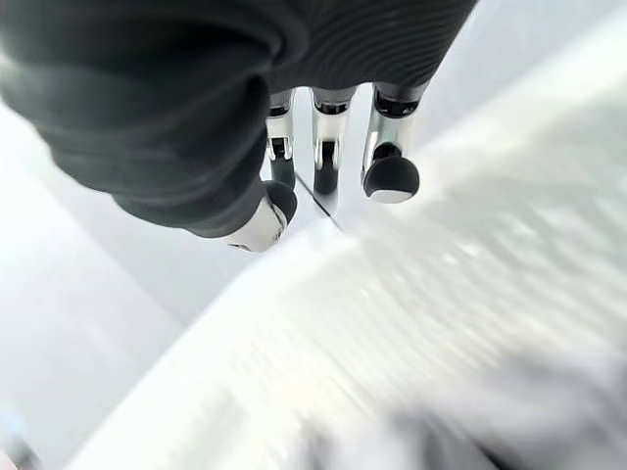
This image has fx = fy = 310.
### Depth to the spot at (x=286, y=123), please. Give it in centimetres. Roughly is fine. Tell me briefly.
The spot at (x=286, y=123) is at a depth of 15 cm.

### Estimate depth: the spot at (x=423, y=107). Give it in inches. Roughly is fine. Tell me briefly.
In this image, the depth of the spot at (x=423, y=107) is roughly 11 in.

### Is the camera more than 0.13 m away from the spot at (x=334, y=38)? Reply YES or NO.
NO

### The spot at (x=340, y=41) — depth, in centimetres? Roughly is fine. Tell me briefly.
Along the camera's viewing axis, the spot at (x=340, y=41) is 6 cm out.

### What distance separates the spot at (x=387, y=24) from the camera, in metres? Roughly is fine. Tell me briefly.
The spot at (x=387, y=24) is at a depth of 0.06 m.

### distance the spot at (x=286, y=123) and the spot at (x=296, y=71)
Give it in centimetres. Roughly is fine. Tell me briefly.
The 3D distance between the spot at (x=286, y=123) and the spot at (x=296, y=71) comes to 8 cm.

